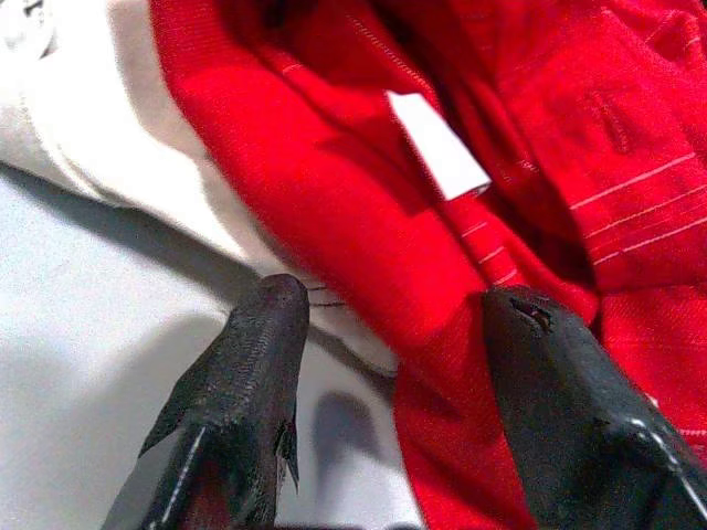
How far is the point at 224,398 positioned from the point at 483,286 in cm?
6.4

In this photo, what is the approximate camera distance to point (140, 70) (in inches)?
5.40

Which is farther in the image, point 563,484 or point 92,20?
point 92,20

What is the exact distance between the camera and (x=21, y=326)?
121 millimetres

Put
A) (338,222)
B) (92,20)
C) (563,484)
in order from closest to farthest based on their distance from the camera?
(563,484) < (338,222) < (92,20)

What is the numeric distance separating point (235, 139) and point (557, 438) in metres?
0.094

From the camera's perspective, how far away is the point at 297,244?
0.359 ft

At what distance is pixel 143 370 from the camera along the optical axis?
0.408 ft

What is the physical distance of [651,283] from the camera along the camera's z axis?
112 mm

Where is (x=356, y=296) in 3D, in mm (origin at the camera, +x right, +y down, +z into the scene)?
(0, 7, 104)

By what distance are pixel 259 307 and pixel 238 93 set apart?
64 mm

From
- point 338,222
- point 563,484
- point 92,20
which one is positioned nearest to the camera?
point 563,484

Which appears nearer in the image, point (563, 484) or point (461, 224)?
point (563, 484)

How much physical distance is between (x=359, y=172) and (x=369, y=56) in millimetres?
29

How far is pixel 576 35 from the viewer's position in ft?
0.365

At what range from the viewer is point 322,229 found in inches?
4.08

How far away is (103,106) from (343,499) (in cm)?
13.2

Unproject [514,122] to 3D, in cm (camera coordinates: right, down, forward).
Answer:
(4.1, -3.7, 11.5)

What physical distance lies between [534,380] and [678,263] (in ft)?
0.203

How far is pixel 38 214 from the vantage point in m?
0.140

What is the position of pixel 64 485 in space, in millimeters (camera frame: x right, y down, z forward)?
(-68, 51, 104)

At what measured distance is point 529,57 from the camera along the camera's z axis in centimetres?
11.3
